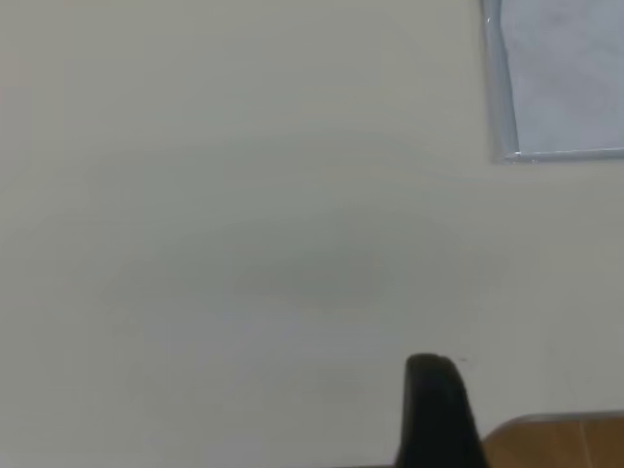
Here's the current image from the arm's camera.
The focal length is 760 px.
Operator: Guess how far the spot at pixel (13, 425) is from the lens.
Robot: Close to 46.0 centimetres.
Operator: What's the range from the camera to the spot at pixel (198, 105)?
Robot: I'd estimate 55.7 centimetres.
Operator: From where the camera stands, is the spot at pixel (292, 461) or the spot at pixel (20, 35) closer?
Robot: The spot at pixel (292, 461) is closer.
Operator: Find the distance between the spot at pixel (105, 463) and the camera.
Robot: About 44.9 centimetres from the camera.
Operator: Depth estimate for the spot at pixel (305, 380), please.
Robot: I'd say 46.9 centimetres.
Operator: camera to the spot at pixel (594, 104) distance pls
Robot: Somewhere near 55.1 centimetres.
